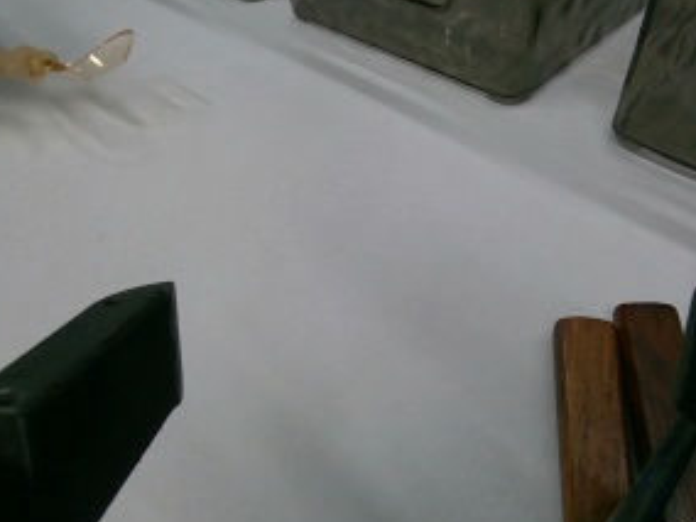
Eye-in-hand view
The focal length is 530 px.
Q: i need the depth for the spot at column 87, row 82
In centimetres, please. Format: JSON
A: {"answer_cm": 28.0}
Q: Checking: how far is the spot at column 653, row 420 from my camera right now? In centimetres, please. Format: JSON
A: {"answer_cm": 11.9}
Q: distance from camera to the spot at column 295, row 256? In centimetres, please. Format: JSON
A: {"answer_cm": 18.1}
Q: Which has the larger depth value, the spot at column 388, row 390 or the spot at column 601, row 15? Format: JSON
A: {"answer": "spot at column 601, row 15"}
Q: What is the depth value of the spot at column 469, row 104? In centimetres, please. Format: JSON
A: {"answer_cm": 22.1}
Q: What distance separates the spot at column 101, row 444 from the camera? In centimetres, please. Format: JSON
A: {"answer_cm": 6.4}
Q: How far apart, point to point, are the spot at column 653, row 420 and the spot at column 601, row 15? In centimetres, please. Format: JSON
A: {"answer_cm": 18.3}
